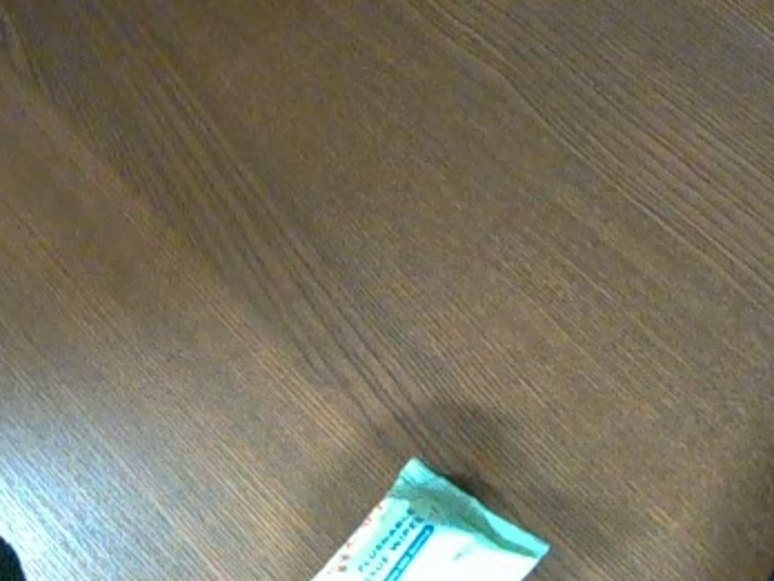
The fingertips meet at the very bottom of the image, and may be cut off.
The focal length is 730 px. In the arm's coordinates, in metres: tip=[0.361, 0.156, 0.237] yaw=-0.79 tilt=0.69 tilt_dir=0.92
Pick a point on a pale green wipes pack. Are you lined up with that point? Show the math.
Pale green wipes pack: at (432, 559)
Where the gripper would land if lowered vertically: (477, 516)
Error right in the image ~ -0.018 m
Error up in the image ~ -0.017 m
Image right, in the arm's axes = (cos(yaw), sin(yaw)) = (cos(-0.79), sin(-0.79)) = (0.704, -0.710)
Image up, in the arm's axes = (-sin(yaw), cos(yaw)) = (0.710, 0.704)
Move = error right * image right + error up * image up = -0.018 * (0.704, -0.710) + (-0.017) * (0.710, 0.704) = (-0.025, 0.001) m
Target = tip + move = (0.361, 0.156) + (-0.025, 0.001) = (0.336, 0.157) m
Distance to move = sqrt((-0.025)**2 + 0.001**2) = 0.025 m
Lined up (within 0.02 m)? 0.025 >= 0.02, so no
